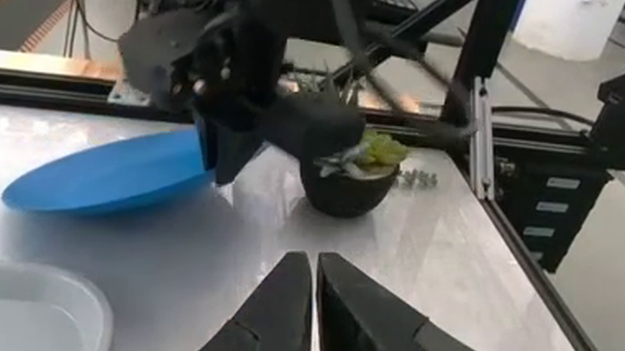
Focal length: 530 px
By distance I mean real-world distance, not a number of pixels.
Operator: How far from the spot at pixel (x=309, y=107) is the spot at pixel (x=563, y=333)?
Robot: 0.318 metres.
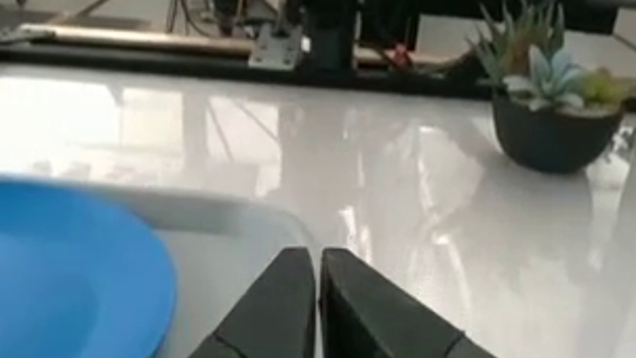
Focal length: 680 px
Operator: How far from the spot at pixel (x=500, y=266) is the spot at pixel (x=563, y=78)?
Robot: 0.179 metres.
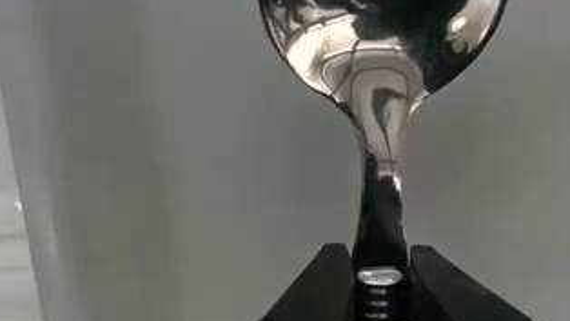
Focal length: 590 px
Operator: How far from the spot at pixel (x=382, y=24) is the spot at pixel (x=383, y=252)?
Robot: 0.035 metres.
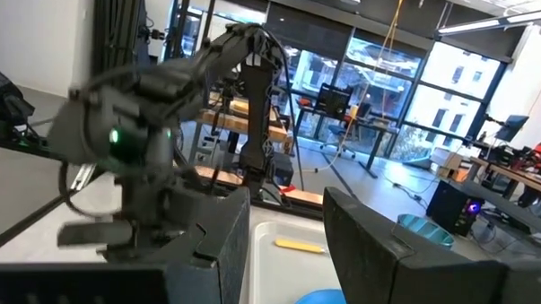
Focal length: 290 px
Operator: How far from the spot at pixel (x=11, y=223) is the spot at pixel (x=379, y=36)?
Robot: 4.734 metres.
